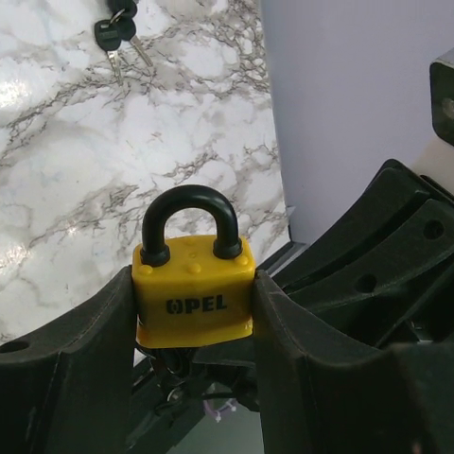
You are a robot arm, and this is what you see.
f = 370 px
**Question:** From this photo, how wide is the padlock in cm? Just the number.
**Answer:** 4.3

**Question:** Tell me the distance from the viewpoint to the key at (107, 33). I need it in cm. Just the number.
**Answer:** 37.0

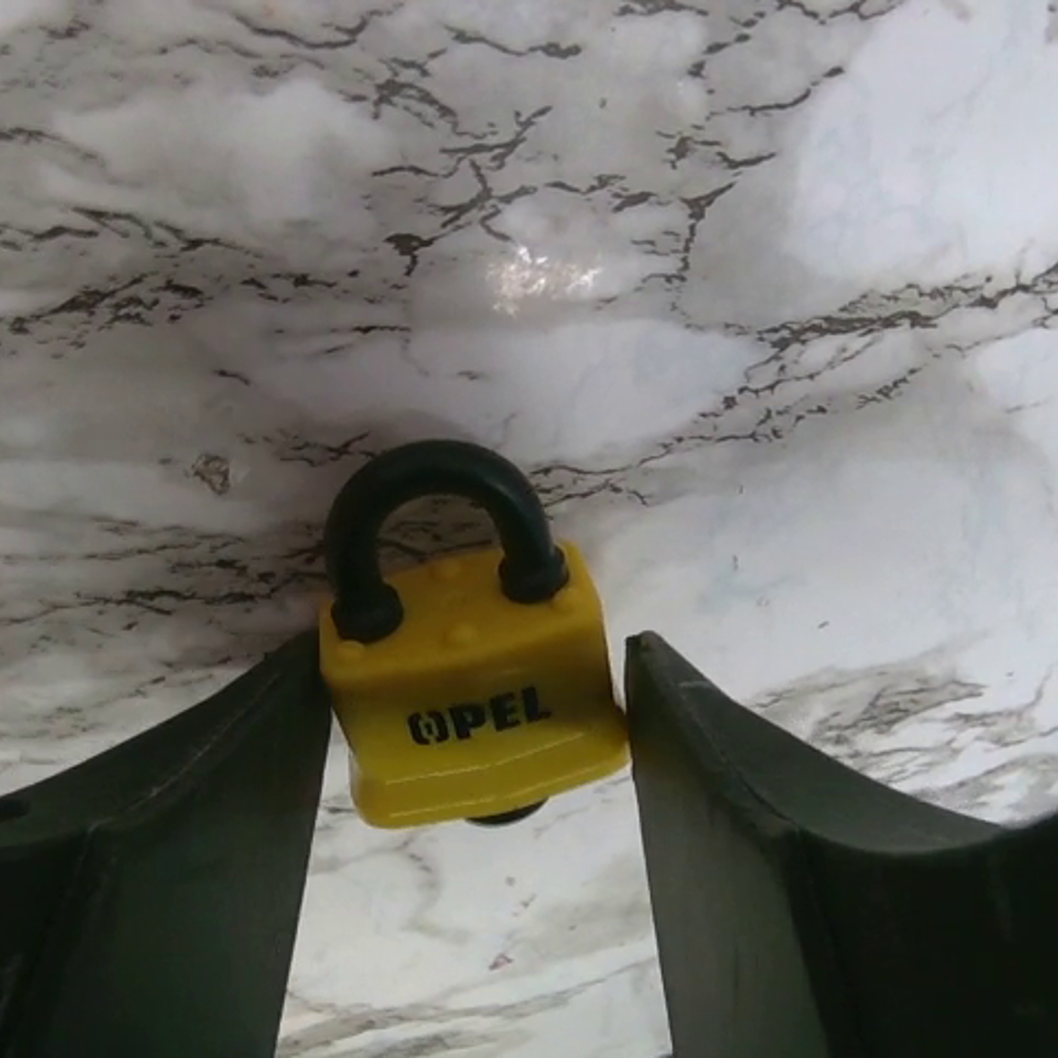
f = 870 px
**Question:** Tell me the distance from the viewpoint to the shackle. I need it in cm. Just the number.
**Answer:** 11.9

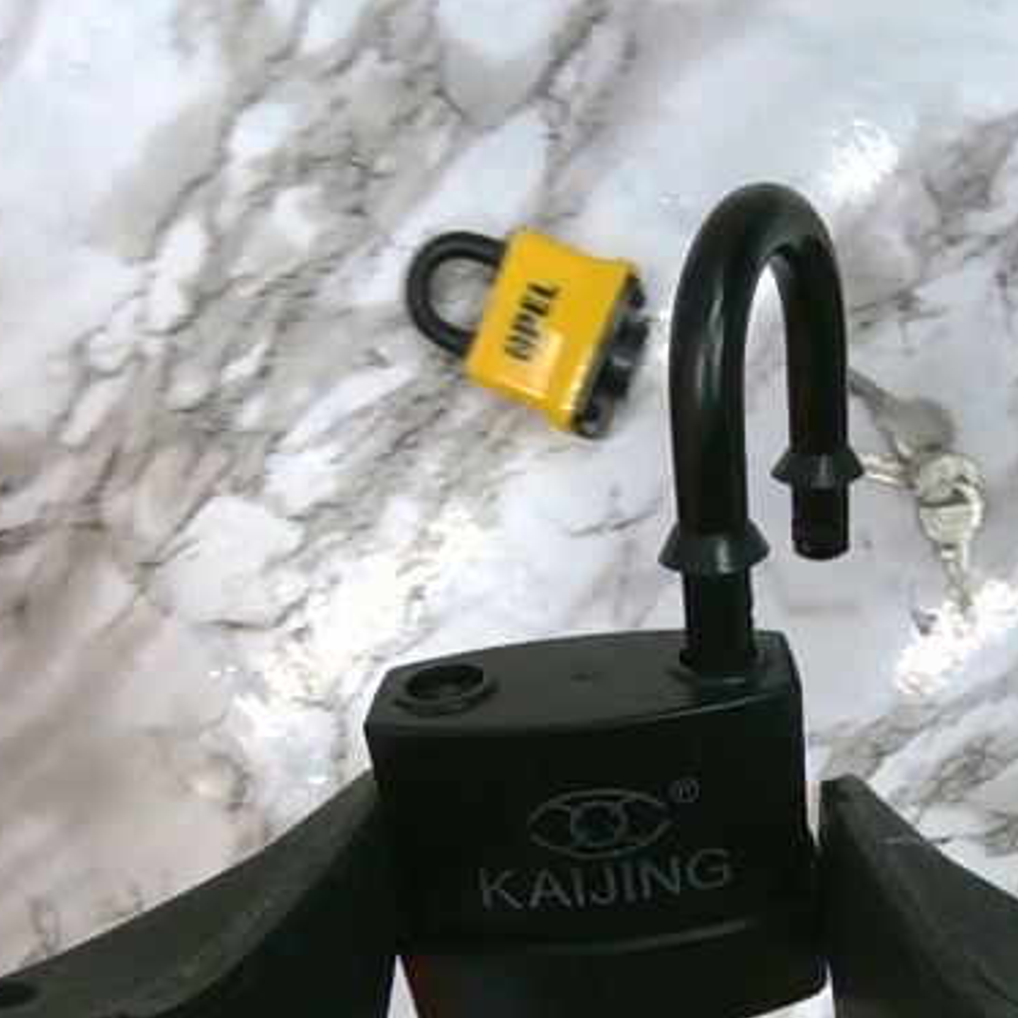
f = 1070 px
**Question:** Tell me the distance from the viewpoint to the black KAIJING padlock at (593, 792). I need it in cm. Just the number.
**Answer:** 12.5

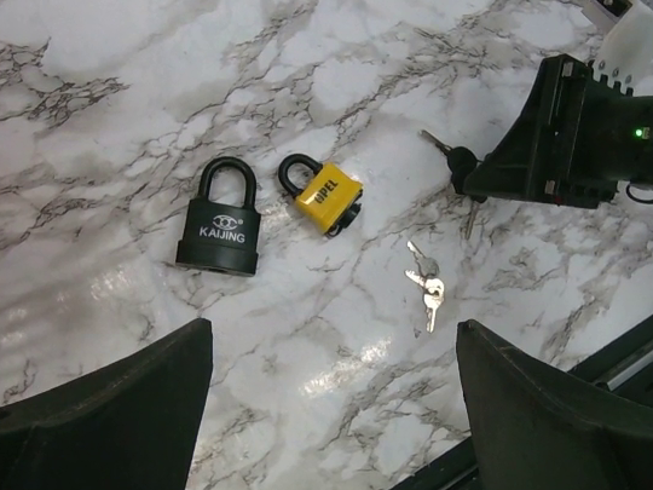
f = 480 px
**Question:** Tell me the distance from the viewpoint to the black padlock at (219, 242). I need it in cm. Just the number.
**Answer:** 33.8

